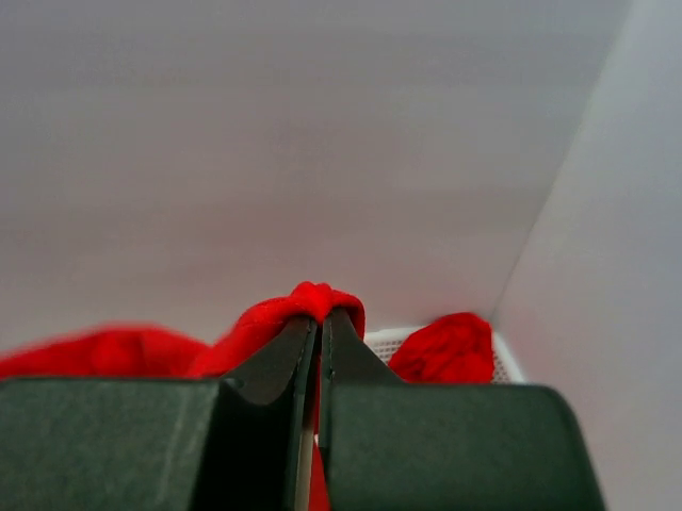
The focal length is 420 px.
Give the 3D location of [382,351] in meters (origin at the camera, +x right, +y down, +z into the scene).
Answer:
(0.069, 0.152, 0.704)

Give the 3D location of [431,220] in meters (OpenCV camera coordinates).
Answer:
(0.121, -0.055, 0.563)

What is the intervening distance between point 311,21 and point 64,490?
1.394 feet

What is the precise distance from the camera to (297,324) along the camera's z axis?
115 mm

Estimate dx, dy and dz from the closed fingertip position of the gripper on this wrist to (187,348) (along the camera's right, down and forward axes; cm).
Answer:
(-8.7, 3.6, 10.2)

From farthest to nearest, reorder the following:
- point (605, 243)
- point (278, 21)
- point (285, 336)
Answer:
point (605, 243) → point (278, 21) → point (285, 336)

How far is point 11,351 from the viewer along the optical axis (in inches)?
23.43

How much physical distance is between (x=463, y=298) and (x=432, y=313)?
0.056 meters

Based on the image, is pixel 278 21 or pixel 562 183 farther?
pixel 562 183

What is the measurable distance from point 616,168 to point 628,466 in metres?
0.332

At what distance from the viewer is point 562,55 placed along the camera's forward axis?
0.439 meters

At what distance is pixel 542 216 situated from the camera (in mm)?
576

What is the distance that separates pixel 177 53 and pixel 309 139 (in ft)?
0.496

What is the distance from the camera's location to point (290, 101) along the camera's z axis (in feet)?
1.402

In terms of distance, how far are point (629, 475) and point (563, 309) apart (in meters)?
0.199

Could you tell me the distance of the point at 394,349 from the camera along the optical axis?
708 millimetres

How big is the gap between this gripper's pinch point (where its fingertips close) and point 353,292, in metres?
0.484

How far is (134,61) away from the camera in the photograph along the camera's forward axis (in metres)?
0.380

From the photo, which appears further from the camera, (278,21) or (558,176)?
(558,176)

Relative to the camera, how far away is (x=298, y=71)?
1.341 feet

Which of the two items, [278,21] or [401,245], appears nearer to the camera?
[278,21]

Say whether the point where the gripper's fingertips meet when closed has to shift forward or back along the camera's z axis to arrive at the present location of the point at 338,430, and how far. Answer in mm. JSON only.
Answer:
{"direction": "back", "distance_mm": 118}

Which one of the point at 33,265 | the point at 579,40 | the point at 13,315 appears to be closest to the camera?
the point at 579,40

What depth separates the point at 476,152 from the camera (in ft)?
1.649

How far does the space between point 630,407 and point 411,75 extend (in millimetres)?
430

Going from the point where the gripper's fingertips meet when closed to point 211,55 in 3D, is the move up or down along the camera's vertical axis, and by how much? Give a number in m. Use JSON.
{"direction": "up", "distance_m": 0.209}

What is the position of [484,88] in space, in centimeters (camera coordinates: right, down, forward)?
(15.5, -18.8, 45.0)
